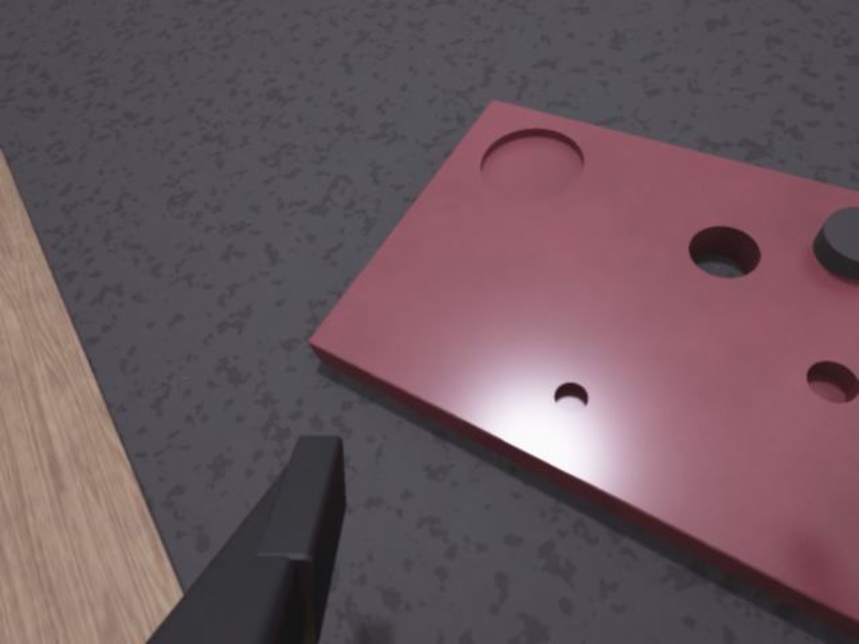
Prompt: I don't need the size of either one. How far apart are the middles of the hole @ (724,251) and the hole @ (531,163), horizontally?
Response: 7.3 cm.

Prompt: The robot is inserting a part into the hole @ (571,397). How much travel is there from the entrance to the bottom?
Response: 0.6 cm.

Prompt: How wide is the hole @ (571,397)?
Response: 1.0 cm.

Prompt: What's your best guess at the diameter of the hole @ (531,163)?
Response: 3.8 cm.

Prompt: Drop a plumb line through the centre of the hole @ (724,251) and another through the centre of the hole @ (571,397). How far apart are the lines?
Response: 7.0 cm.

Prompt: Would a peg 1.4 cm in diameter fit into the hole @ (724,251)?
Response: Yes.

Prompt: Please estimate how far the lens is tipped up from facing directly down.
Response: 33°.

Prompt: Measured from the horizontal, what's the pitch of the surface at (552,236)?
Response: 0°.

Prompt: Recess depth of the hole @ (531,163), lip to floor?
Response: 0.4 cm.

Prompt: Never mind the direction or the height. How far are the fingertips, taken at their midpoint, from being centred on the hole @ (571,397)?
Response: 3.5 cm.

